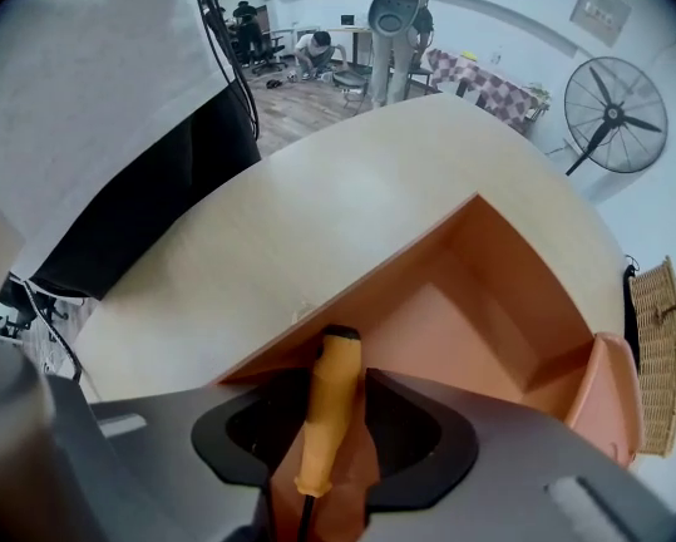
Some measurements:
> Which one is closer up, the box floor at x=464, y=329 or the screwdriver at x=327, y=403?
The screwdriver, I think.
> From where this photo was taken, how far away is pixel x=378, y=193? [millimeters]
Looks like 163mm.
> How far from pixel x=411, y=147 is the screwdriver at x=327, y=403? [millimeters]
Roughly 261mm in a straight line.
> the depth at pixel x=450, y=343? [millimeters]
Approximately 109mm.
